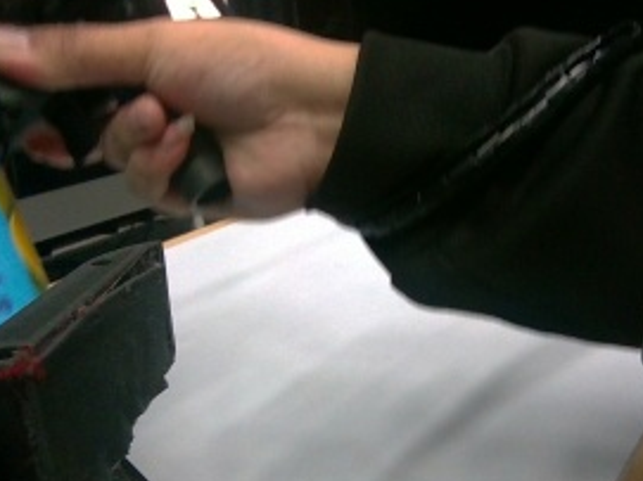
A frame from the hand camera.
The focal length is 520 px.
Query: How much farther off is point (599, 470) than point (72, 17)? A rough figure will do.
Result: ~7 centimetres.
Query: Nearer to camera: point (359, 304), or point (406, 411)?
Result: Point (406, 411).
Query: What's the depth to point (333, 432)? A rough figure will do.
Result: ~32 centimetres.
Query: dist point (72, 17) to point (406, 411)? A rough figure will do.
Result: ~28 centimetres.
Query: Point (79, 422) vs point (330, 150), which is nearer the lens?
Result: Point (79, 422).
